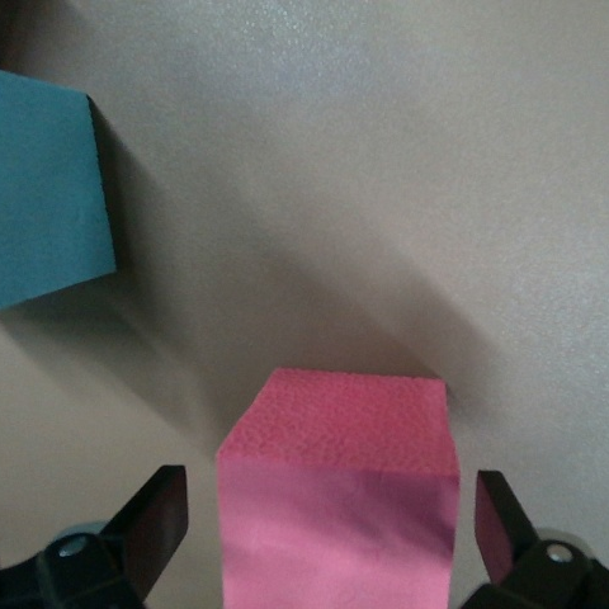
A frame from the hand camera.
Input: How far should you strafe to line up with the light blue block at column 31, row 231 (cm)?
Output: Left by 8.1 cm
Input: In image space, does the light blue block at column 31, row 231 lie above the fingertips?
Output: Yes
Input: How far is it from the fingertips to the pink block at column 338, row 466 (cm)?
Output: 5.3 cm
